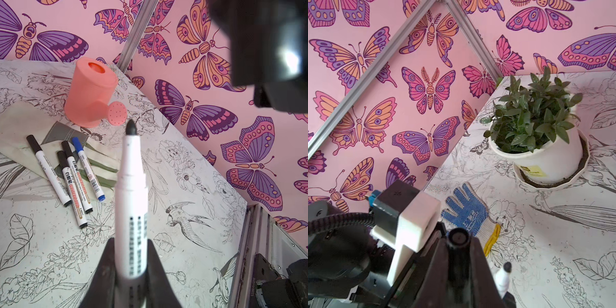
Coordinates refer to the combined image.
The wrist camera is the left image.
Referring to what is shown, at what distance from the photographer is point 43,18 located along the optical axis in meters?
0.40

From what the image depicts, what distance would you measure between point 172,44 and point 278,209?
63.6 cm

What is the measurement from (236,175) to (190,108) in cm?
27.9

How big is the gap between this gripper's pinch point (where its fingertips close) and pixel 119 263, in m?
0.03

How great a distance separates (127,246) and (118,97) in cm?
56.2

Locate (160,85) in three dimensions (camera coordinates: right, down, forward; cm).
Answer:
(2.1, -25.7, 70.3)

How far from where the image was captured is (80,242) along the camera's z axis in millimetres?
259

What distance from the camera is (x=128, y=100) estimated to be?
59.4cm

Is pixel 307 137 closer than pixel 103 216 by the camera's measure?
No

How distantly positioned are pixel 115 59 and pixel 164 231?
64.3cm

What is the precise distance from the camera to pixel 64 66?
0.51m

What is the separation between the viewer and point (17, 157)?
0.27 meters

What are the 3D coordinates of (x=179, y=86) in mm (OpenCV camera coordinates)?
(90, -239, 666)

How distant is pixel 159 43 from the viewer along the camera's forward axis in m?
0.65

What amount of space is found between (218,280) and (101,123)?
1.376 ft

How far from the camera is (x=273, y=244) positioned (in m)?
0.56

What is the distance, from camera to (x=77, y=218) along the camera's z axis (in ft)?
0.88

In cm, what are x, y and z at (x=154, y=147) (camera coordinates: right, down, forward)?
(-0.2, -1.8, 52.0)

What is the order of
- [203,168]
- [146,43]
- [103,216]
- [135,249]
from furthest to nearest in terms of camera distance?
[146,43] > [203,168] > [103,216] > [135,249]

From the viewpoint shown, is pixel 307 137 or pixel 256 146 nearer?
pixel 307 137

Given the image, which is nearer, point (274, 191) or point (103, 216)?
point (103, 216)

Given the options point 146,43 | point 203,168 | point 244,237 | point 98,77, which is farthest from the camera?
point 146,43

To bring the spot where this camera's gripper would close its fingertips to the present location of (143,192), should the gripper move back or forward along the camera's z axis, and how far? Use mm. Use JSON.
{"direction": "back", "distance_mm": 28}

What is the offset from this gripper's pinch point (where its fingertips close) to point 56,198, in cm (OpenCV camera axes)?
(-15.1, 2.1, 18.0)

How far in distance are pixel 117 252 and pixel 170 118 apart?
68.7 centimetres

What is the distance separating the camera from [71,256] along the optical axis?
0.24 meters

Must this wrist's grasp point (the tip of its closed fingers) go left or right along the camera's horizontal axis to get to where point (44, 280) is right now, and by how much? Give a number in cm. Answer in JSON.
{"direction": "left", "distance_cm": 12.7}
